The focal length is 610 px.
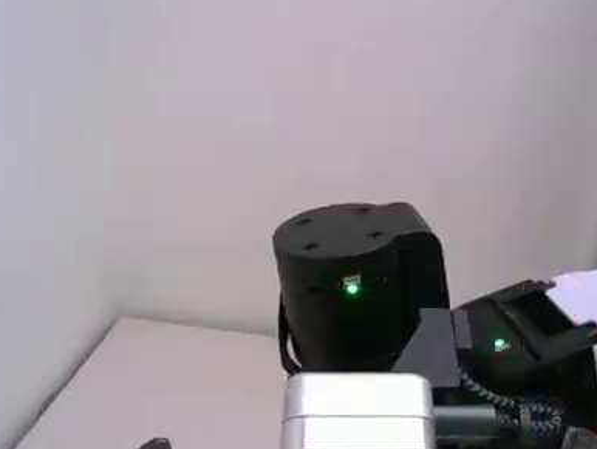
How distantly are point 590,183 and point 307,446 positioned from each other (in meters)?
0.838

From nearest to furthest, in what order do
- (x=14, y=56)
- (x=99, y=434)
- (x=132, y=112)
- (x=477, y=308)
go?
(x=477, y=308) → (x=14, y=56) → (x=99, y=434) → (x=132, y=112)

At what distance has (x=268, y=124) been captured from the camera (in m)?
0.900

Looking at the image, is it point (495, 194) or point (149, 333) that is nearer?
point (495, 194)

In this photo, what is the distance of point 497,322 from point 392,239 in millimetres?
91

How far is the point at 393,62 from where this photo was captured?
0.844 meters

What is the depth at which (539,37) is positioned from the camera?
2.633 feet

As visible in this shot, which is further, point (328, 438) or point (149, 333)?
point (149, 333)

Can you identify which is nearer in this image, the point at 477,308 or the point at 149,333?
the point at 477,308

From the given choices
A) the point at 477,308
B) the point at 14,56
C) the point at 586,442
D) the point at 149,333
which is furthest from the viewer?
the point at 149,333

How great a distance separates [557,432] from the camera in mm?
253

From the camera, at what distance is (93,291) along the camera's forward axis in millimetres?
952

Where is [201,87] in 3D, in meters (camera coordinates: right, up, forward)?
(-0.137, 0.196, 0.894)

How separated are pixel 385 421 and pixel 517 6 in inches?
30.47

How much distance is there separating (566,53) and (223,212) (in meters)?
0.555

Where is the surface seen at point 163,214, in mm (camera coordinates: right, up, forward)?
(-210, 15, 976)

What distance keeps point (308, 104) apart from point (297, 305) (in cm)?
66.2

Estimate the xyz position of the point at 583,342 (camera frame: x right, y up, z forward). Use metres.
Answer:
(0.133, -0.055, 0.268)

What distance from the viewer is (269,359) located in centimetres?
96.1

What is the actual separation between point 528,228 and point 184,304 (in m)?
0.572

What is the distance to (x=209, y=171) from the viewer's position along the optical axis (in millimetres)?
940

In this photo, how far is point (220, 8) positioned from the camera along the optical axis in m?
0.851

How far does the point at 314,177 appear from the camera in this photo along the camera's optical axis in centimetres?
92.0
